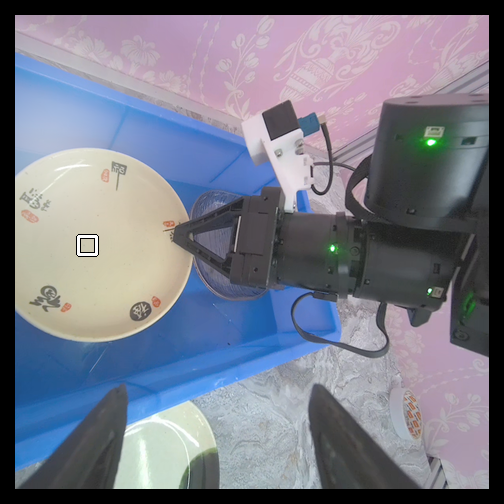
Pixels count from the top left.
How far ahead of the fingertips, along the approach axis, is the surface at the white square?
147 mm

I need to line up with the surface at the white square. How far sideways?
left 111 mm

